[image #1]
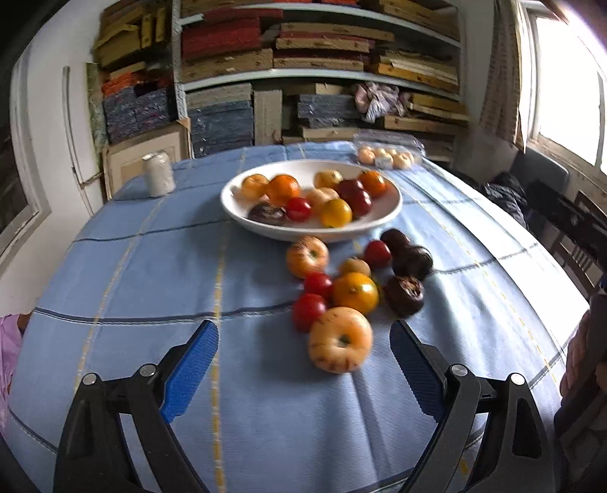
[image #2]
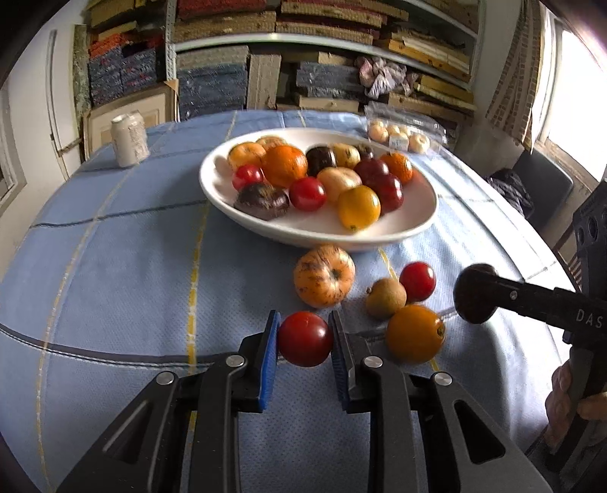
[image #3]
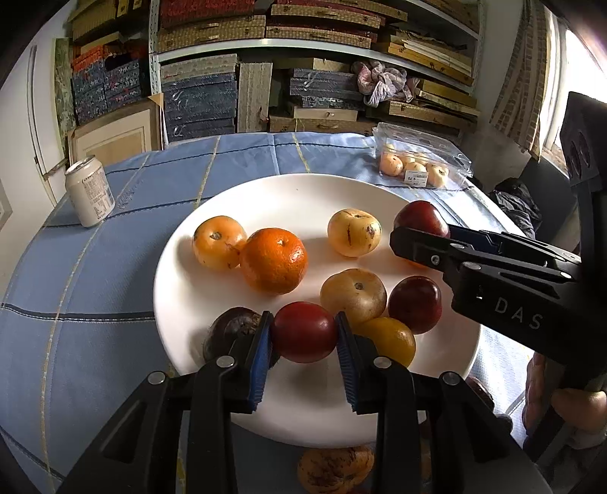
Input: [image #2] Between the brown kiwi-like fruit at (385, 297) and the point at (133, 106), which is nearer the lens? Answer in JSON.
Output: {"value": "brown kiwi-like fruit at (385, 297)"}
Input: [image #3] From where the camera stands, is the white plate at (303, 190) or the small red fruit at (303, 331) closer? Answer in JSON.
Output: {"value": "small red fruit"}
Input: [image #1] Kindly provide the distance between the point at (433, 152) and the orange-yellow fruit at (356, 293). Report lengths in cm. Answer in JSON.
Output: {"value_cm": 162.9}
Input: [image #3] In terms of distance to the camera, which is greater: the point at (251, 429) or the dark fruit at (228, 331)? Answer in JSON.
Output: {"value": "dark fruit at (228, 331)"}
